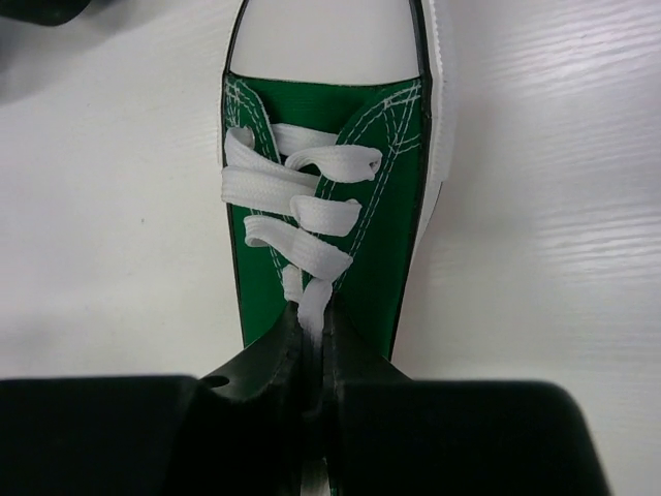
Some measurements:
[request] Along the viewing direction, how far away is point <268, 92>, in cm? Reply in plain English.
[reply] Around 13.8 centimetres.
[request] Give the depth of point <94, 248> relative to the camera. Report lengths in cm. Reply in plain English.
[reply] It's roughly 30.0 centimetres from the lens.
[request] Is distance camera to point <372, 227> smaller than 6 centimetres?
[reply] No.
[request] What's the straight distance from point <94, 248> over to point <587, 23>, in cm? Reply in plain English.
[reply] The distance is about 32.3 centimetres.
[request] Is point <193, 79> nearer the camera than point <587, 23>, or is it the reverse? Reply in plain English.
[reply] That's point <587, 23>.
[request] What distance separates point <328, 279> from the camera, in cm? Reply in plain English.
[reply] It's about 13.2 centimetres away.
